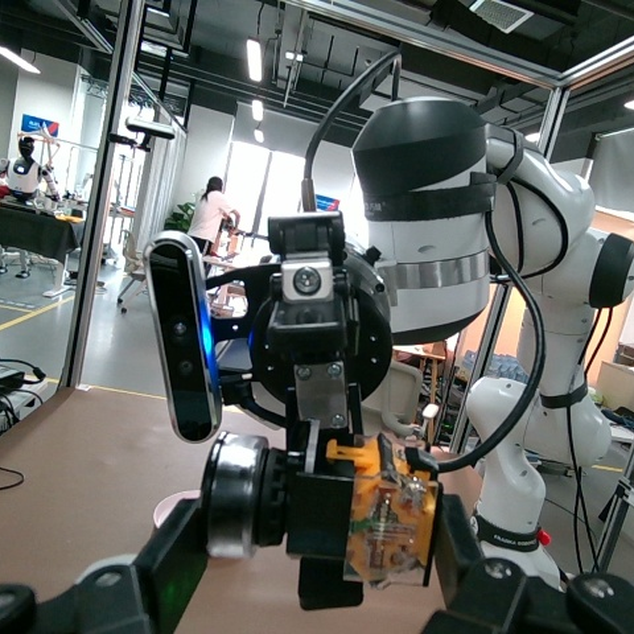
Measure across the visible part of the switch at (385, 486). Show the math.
True span ≈ 3.8 cm
Opposite edges: (377, 437), (401, 572)
Span in the image = sqrt((401 - 377)^2 + (572 - 437)^2) = 137 px
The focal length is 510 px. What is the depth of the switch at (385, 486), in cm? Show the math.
Depth = focal length * true span / span in the image = 510 * 3.8 / 137 = 14.1 cm
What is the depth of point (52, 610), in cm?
10.7
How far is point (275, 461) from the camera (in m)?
0.150
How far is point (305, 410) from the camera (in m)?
0.201
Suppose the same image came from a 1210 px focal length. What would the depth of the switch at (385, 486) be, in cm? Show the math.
Depth = focal length * true span / span in the image = 1210 * 3.8 / 137 = 33.6 cm
